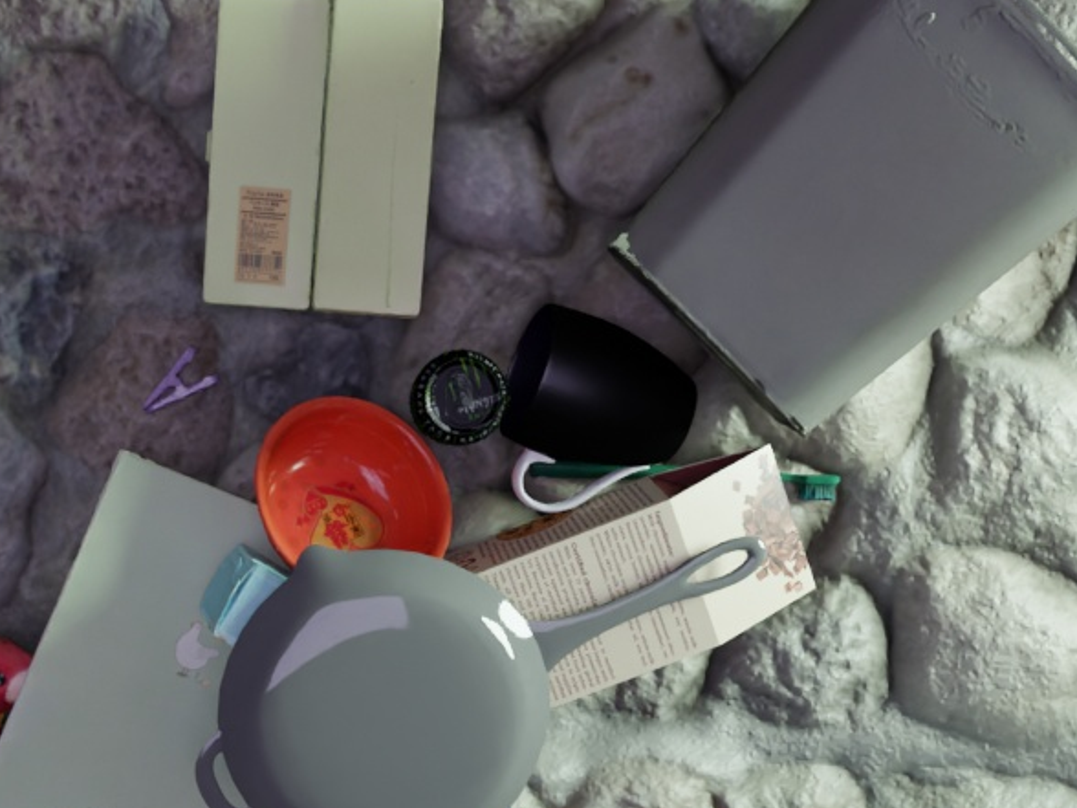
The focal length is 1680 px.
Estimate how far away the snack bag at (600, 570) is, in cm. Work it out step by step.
Opposite edges: (466, 568), (770, 448)
Real size ≈ 19.7 cm
Size in the image = √((770 − 466)² + (568 − 448)²) = 327 px
Depth = focal length × real size ÷ size in the image = 1680 × 19.7 ÷ 327 = 101.2 cm
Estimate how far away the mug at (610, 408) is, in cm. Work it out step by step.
Opposite edges: (558, 303), (558, 512)
Real size ≈ 12.5 cm
Size in the image = 512 − 303 = 209 px
Depth = focal length × real size ÷ size in the image = 1680 × 12.5 ÷ 209 = 100.5 cm
